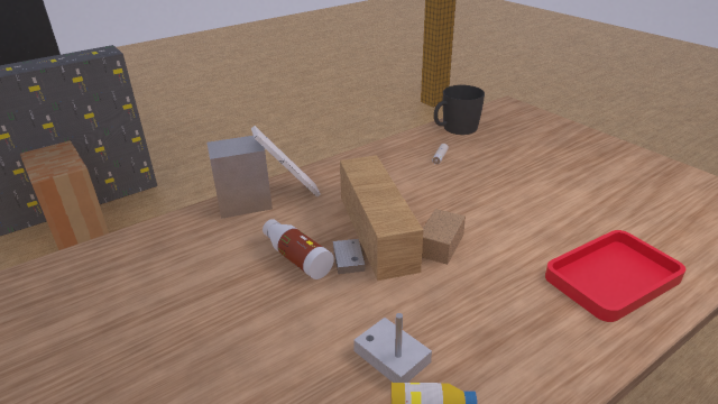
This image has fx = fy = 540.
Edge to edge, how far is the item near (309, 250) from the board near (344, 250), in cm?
approximately 0.6 cm
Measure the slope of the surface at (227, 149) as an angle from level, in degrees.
approximately 0 degrees
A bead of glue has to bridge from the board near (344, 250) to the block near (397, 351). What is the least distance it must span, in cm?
approximately 12.4 cm
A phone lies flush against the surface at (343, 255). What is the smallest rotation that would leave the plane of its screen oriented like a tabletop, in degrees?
approximately 0 degrees
